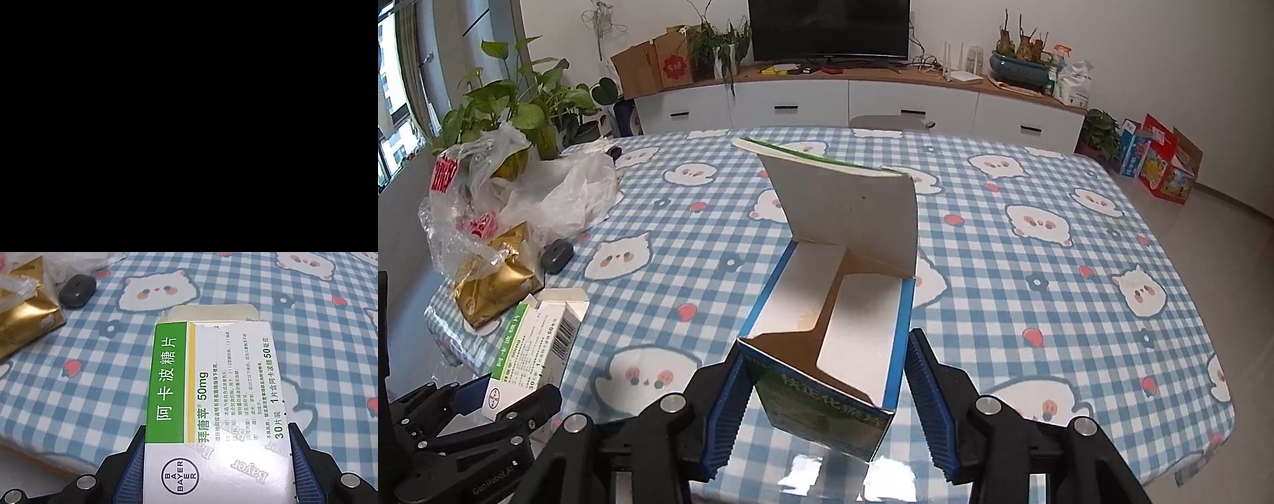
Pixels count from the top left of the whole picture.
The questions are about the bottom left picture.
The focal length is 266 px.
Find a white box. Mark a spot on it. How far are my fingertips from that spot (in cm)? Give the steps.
Where the fingertips would meet: pixel (216, 436), depth ≈ 13.1 cm
White box: pixel (215, 412), depth ≈ 10.9 cm
Ahead = object depth − fingertip depth = 10.9 − 13.1 = -2.2 cm
Right of the fingertips ≈ 0.0 cm
Down from the fingertips ≈ -1.6 cm
Straight-line distance = √(ahead² + right² + down²) = √((-2.2)² + 0.0² + (-1.6)²) = 2.7 cm
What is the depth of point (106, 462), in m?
0.086
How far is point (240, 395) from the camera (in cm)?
11.4
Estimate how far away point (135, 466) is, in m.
0.090
